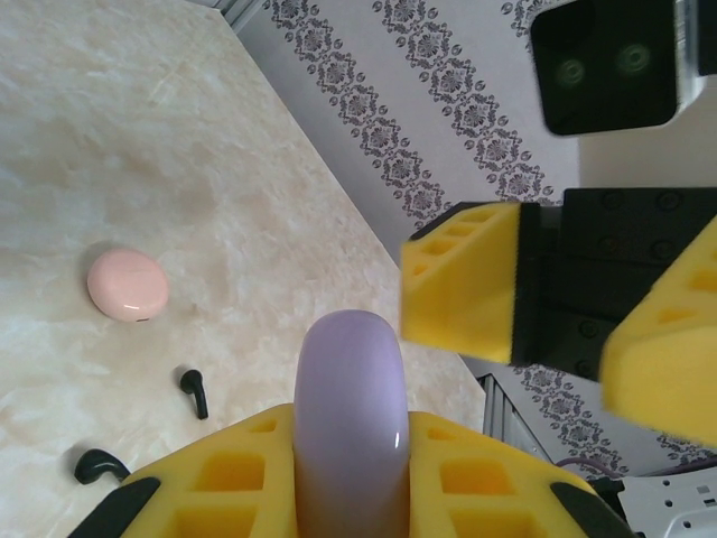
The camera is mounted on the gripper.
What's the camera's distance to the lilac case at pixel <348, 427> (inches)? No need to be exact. It's about 3 inches away.
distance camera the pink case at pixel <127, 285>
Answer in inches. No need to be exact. It's roughly 11 inches from the lens.
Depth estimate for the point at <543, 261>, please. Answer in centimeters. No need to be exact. Estimated at 17 centimeters.
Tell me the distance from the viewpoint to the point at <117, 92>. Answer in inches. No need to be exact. The camera is 15 inches from the point at <117, 92>.
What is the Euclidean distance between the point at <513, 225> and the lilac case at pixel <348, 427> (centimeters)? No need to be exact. Close to 11 centimeters.
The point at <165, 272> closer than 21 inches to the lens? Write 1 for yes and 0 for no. 1
